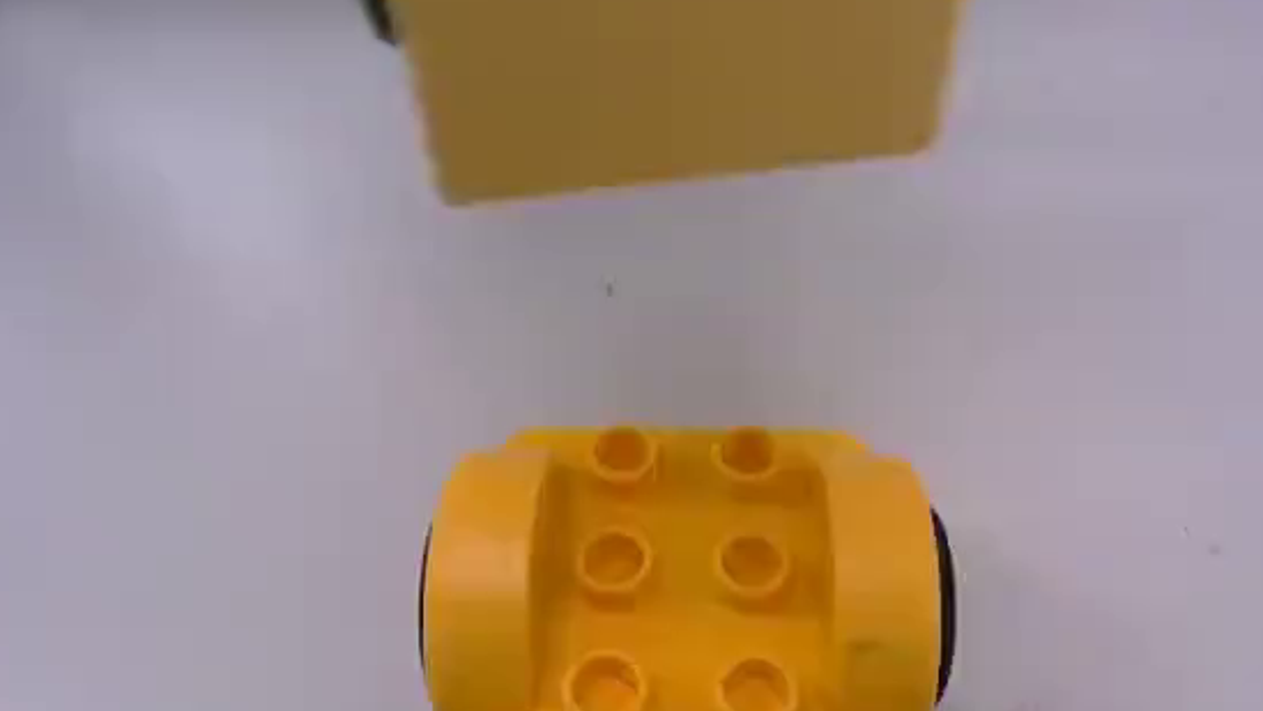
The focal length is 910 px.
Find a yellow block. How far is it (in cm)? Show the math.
Location: (583, 56)
Endpoints: (412, 64), (946, 64)
Size in pixels = 946 − 412 = 534 px
Physical size ≈ 2.9 cm
Distance = focal length × physical size / size in pixels = 910 × 2.9 / 534 = 4.9 cm
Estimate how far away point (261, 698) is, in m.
0.127
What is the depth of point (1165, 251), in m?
0.169
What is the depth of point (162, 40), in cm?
24.4
